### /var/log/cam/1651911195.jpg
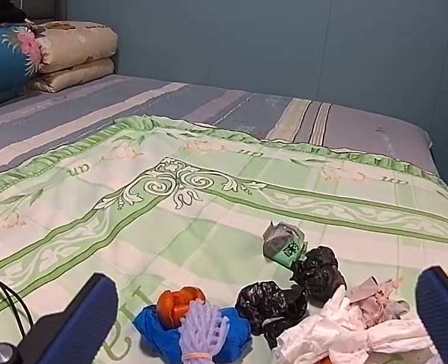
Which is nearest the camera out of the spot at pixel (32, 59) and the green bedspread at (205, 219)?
It looks like the green bedspread at (205, 219) is nearer.
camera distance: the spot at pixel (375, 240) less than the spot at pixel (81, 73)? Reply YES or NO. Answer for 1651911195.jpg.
YES
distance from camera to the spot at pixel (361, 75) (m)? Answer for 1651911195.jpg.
Depth: 1.66 m.
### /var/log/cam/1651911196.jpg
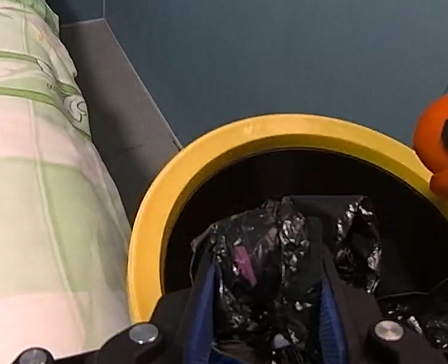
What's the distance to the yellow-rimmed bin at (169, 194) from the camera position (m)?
Somewhere near 0.23 m.
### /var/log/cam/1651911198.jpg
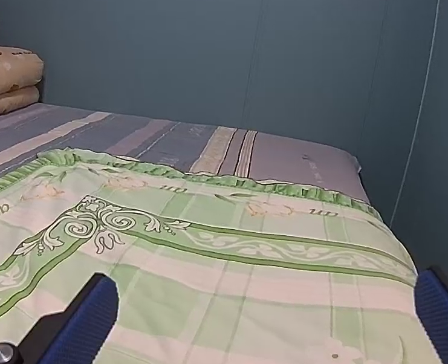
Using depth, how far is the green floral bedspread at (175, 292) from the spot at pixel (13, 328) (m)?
Just about 0.24 m.
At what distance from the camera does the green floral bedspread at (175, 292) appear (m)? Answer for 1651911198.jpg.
Approximately 0.53 m.
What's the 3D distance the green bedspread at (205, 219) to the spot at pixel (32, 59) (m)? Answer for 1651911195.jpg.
~1.28 m
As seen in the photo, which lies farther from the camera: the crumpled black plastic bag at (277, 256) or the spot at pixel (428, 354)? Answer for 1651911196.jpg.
I'd go with the crumpled black plastic bag at (277, 256).
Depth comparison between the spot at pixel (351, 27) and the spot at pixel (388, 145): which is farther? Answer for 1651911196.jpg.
Looks like the spot at pixel (351, 27).
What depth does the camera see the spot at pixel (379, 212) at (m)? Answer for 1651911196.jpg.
0.31 m, roughly.
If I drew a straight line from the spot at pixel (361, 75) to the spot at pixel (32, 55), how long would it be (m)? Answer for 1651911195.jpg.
About 1.54 m.
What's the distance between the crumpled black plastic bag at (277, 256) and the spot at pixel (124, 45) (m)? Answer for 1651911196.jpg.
Best guess: 1.40 m.
